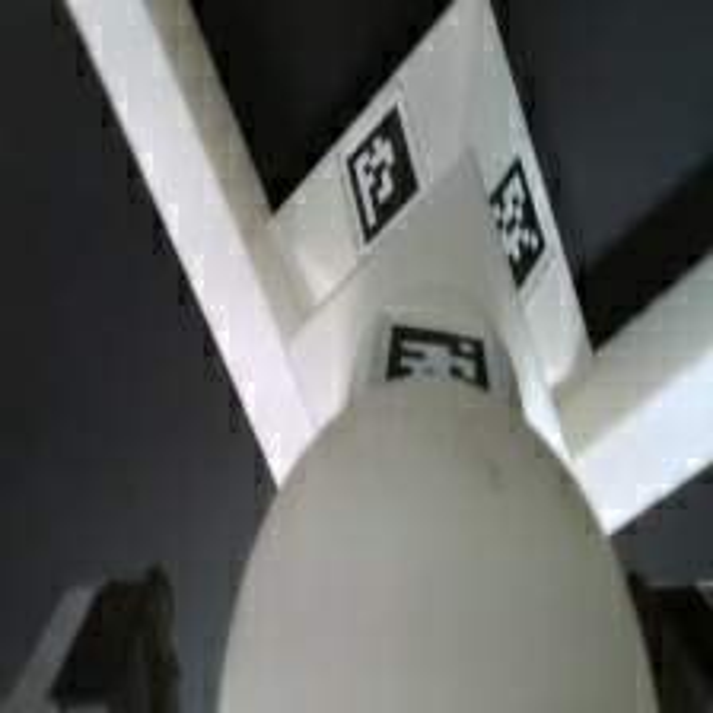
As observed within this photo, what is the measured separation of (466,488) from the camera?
0.203 feet

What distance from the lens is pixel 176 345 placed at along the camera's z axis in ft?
0.675

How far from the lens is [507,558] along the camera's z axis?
2.31 inches

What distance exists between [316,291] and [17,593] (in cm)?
18.3

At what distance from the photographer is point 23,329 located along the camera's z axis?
0.212 meters

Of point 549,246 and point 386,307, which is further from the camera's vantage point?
point 549,246

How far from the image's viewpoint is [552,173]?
0.175 metres

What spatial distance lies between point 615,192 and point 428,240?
0.291 ft

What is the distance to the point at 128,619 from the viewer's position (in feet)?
0.247

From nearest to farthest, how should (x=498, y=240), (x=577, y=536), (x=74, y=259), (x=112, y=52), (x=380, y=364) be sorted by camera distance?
(x=577, y=536), (x=380, y=364), (x=498, y=240), (x=112, y=52), (x=74, y=259)

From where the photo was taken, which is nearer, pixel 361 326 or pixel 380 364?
pixel 380 364

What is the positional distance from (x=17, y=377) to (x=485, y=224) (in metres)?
0.204

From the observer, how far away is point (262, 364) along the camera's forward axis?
0.553 feet

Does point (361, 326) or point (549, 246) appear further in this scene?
point (549, 246)

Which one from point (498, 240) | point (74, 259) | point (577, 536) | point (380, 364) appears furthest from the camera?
point (74, 259)

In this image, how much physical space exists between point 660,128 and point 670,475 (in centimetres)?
6.5

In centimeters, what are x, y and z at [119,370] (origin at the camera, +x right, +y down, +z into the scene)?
(-10.1, 0.5, 21.1)

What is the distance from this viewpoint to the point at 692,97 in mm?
165

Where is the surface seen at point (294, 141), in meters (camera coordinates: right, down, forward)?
(-0.024, -0.043, 0.183)

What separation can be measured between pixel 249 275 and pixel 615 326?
0.427 feet

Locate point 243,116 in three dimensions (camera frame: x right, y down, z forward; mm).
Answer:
(-43, -48, 182)

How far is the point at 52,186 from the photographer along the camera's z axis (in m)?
0.197
